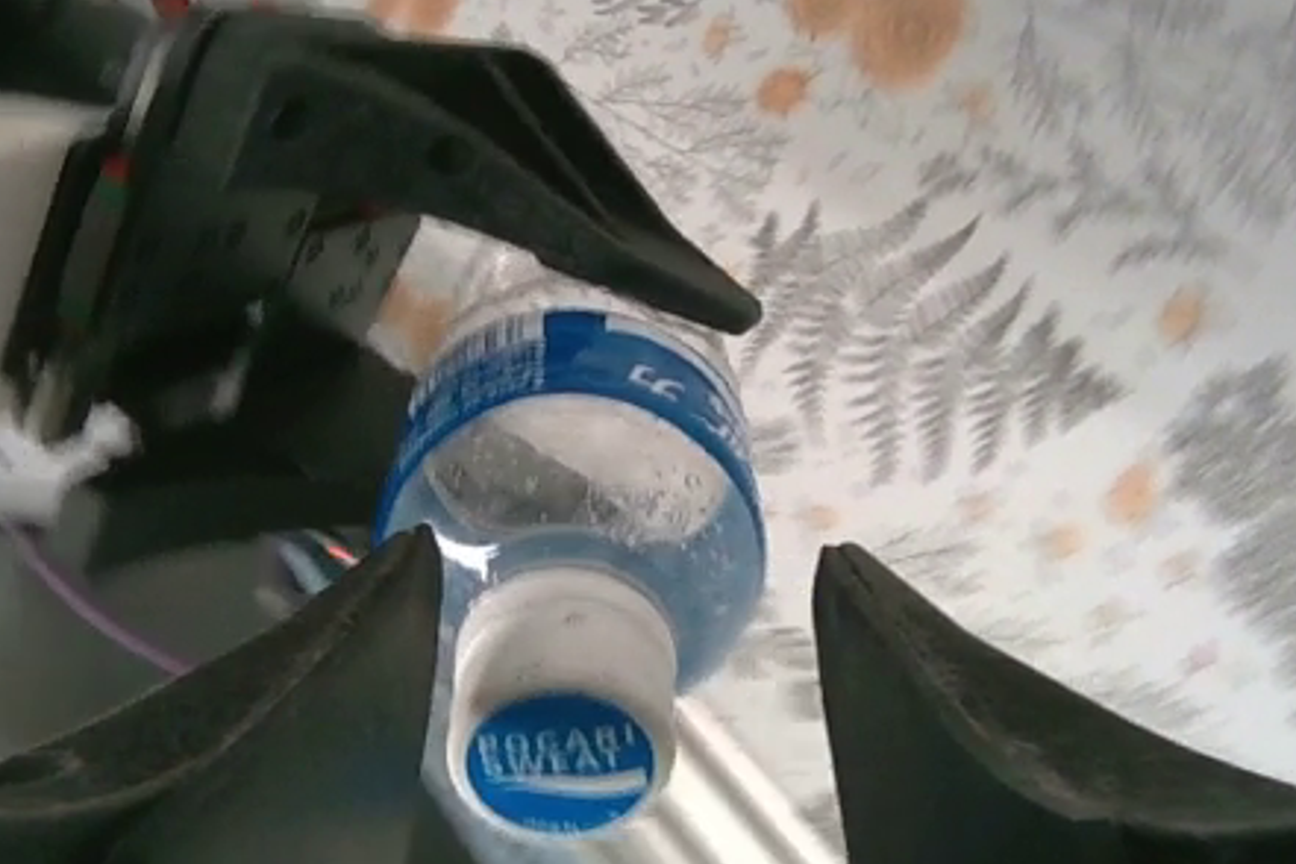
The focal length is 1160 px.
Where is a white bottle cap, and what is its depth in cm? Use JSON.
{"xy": [559, 739], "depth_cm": 14.8}
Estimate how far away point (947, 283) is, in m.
0.413
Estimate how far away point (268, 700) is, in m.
0.090
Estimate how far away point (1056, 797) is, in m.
0.067
